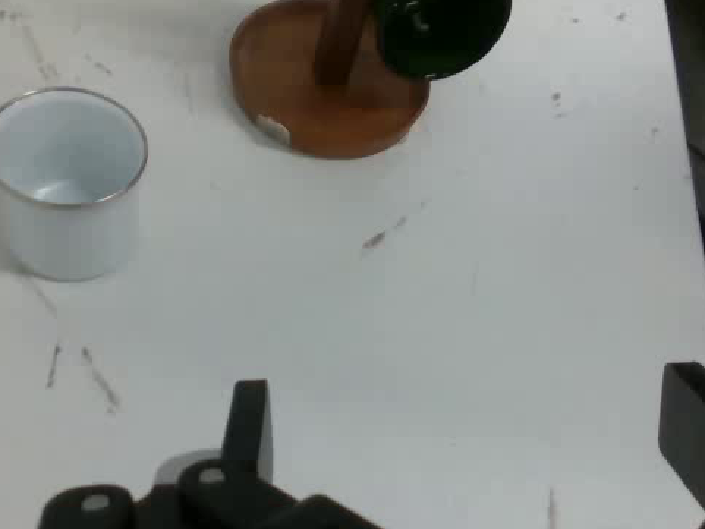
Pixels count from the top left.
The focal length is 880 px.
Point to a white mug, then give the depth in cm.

(x=65, y=183), 54.5 cm

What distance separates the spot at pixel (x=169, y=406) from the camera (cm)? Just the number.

50.1

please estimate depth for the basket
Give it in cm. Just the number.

no basket in view

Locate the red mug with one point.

red mug not found

